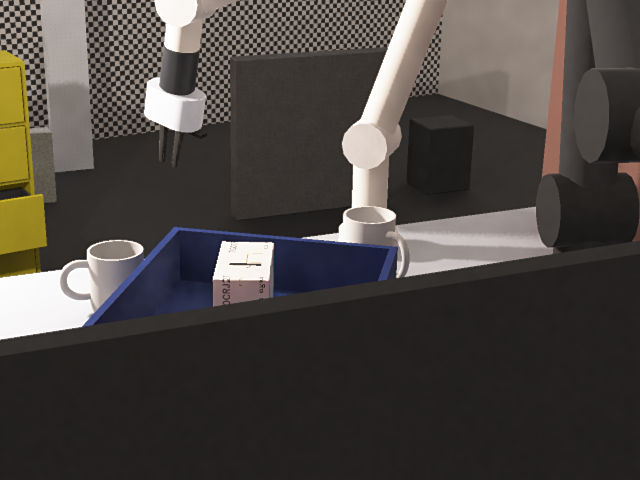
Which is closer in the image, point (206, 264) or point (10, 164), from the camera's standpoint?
point (206, 264)

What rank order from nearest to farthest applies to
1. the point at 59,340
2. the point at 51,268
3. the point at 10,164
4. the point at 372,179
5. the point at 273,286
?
the point at 59,340, the point at 273,286, the point at 372,179, the point at 10,164, the point at 51,268

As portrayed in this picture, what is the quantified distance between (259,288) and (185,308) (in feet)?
0.469

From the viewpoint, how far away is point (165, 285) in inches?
54.29

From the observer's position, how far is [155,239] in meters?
3.637

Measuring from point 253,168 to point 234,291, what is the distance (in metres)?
2.543

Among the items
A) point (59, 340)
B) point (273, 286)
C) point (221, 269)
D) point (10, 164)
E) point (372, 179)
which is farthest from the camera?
point (10, 164)

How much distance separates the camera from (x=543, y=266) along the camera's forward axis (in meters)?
0.686

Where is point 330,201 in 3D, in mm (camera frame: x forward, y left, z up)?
(3951, -39, 142)

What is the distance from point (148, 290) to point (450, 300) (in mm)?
716

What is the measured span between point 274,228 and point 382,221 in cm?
233.1

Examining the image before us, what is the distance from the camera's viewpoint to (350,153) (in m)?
1.493

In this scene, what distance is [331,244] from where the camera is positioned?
1.382 m

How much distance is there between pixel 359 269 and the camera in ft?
4.548

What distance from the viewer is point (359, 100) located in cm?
385.7

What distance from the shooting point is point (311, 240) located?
139.0cm

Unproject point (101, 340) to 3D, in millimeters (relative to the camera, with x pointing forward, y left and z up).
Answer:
(574, 117, -54)

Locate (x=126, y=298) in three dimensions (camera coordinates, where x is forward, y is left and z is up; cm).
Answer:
(123.8, 22.4, -6.8)

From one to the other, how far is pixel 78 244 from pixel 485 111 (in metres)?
2.553

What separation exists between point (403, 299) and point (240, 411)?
11.8cm

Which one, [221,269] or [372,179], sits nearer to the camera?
[221,269]

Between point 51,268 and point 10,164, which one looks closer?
point 10,164

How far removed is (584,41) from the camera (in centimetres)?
117.9
